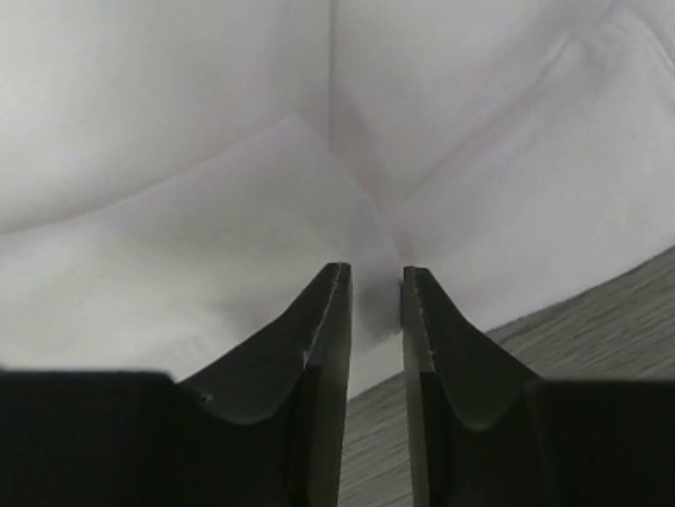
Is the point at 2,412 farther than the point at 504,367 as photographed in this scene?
No

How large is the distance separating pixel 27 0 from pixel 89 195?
0.165 feet

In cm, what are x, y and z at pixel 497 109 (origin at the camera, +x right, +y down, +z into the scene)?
(3.6, -3.3, 14.7)

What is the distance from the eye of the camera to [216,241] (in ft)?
0.55

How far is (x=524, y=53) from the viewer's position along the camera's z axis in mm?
141

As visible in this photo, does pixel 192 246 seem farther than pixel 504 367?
Yes

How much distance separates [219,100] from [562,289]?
0.10 m

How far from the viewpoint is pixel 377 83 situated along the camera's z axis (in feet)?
0.50

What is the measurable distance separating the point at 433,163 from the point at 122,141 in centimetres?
7.9

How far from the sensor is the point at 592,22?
0.13 m

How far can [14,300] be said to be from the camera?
0.18m

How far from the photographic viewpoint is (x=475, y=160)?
15.0 centimetres

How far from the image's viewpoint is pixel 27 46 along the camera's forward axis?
168mm

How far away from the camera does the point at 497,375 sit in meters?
0.09

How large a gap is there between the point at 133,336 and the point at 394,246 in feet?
0.25

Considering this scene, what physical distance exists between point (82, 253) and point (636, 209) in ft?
0.44

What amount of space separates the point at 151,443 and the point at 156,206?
0.14 meters

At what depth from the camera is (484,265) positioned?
0.16 meters

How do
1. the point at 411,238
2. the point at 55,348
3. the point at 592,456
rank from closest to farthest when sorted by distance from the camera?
1. the point at 592,456
2. the point at 411,238
3. the point at 55,348

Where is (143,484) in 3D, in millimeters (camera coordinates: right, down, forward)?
(-9, 11, 34)

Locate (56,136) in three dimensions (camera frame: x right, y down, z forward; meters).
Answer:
(-0.072, -0.030, 0.174)

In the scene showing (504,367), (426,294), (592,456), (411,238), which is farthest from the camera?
(411,238)

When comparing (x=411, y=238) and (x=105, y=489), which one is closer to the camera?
(x=105, y=489)
